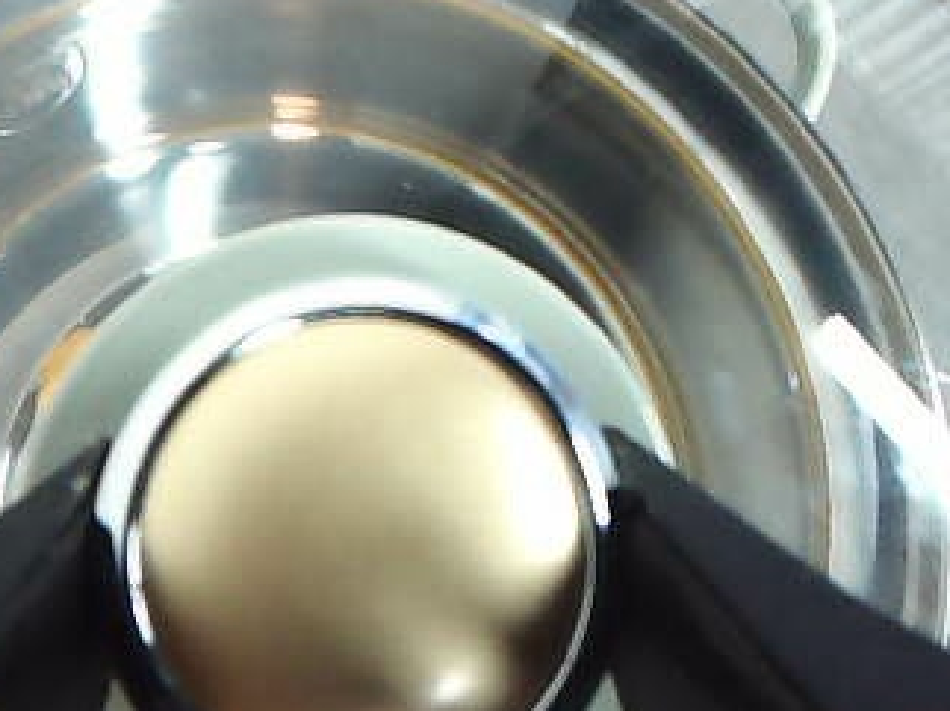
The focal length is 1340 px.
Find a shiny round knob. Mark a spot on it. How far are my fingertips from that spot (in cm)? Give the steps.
Where the fingertips would meet: at (357, 478), depth ≈ 13.3 cm
Shiny round knob: at (367, 517), depth ≈ 10.6 cm
Forward = object depth - fingertip depth = 10.6 - 13.3 = -2.7 cm
Right of the fingertips ≈ 0.1 cm
Down from the fingertips ≈ -0.2 cm
Distance = √(forward² + right² + down²) = √((-2.7)² + 0.1² + (-0.2)²) = 2.7 cm
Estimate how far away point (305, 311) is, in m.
0.112
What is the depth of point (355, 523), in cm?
10.5
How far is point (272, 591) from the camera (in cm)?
10.4
